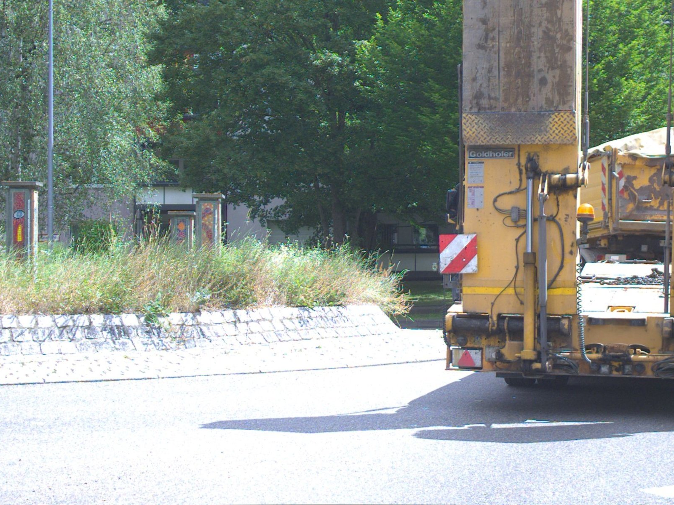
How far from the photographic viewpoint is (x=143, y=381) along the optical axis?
41.2 feet

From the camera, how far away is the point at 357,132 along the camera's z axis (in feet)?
120

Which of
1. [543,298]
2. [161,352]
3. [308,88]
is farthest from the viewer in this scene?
[308,88]

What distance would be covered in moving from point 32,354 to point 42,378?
1.80 metres

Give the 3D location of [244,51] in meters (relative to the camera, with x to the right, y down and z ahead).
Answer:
(-2.26, -4.89, 35.37)

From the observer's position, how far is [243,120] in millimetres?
35628

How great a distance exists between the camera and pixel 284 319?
53.1 ft

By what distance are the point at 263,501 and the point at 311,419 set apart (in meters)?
2.93

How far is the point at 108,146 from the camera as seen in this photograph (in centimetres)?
3741

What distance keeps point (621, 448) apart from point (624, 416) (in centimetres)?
149

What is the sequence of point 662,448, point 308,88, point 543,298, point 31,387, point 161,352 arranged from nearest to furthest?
point 662,448 → point 543,298 → point 31,387 → point 161,352 → point 308,88

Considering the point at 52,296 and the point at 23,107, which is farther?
the point at 23,107

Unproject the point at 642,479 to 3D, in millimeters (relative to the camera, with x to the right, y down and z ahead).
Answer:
(1679, 1240, 7947)

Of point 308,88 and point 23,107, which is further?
point 23,107

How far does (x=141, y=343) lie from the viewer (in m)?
14.8

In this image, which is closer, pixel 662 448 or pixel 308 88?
pixel 662 448

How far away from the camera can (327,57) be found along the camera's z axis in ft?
113

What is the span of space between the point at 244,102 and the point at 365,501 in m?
30.5

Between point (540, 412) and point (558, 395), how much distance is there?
4.16ft

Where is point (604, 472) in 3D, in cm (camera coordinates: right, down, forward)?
(150, 122, 809)

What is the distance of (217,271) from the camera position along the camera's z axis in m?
16.0

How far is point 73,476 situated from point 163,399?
3200 mm

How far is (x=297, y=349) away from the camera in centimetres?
1534
